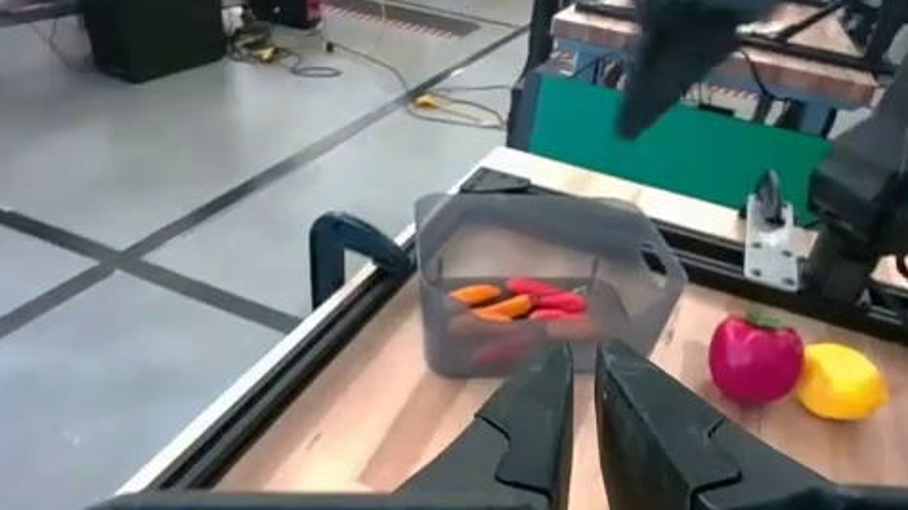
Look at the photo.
How wide does the hand have to open to take the red fruit at (754, 346)? In m, please. Roughly is fine.
roughly 0.06 m
Q: distance between the yellow fruit at (843, 390) and the red fruit at (754, 346)? In m, please. Roughly is fine.
roughly 0.07 m
